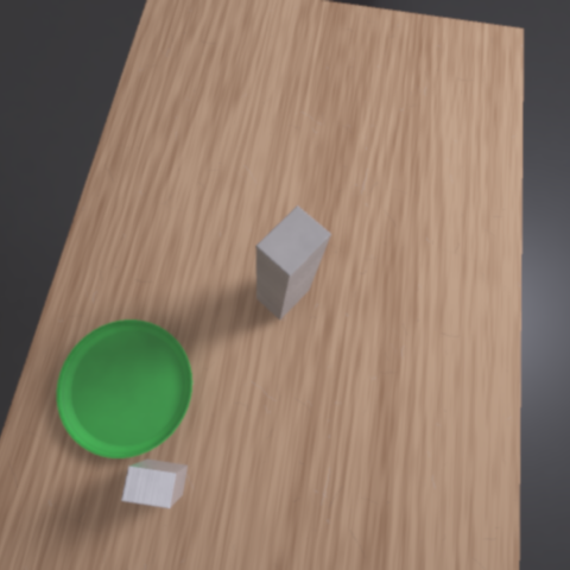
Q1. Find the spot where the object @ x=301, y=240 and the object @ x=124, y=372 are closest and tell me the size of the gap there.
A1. 10.1 centimetres

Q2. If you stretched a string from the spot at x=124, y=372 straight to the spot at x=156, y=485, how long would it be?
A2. 13.8 centimetres

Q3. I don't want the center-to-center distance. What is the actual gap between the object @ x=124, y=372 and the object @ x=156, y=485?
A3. 0.6 centimetres

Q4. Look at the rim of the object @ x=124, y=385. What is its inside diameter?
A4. 14.3 centimetres

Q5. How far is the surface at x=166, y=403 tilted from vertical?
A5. 90 degrees

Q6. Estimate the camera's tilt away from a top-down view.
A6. 17 degrees

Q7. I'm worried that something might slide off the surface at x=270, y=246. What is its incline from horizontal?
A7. 1 degree

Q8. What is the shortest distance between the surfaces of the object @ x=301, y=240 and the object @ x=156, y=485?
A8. 18.4 centimetres

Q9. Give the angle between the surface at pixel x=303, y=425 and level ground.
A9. 0 degrees

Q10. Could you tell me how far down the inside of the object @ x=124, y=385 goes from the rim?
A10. 1.0 centimetres

